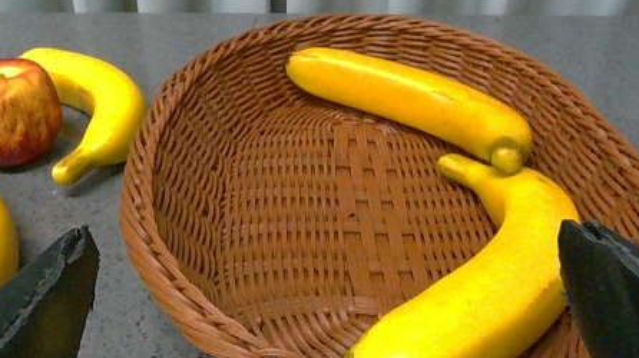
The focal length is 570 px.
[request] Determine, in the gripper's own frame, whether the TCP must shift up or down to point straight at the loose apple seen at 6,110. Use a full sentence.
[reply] In the end effector's frame, the vertical direction toward the loose apple seen at 6,110 is down.
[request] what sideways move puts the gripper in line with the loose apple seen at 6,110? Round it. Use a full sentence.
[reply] The TCP must translate sideways to align with the loose apple seen at 6,110, by 17 cm left.
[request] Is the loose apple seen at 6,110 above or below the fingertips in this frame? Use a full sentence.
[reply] In the frame, the loose apple seen at 6,110 is above the fingertips.
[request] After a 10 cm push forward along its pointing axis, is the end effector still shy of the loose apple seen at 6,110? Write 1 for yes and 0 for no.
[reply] 1
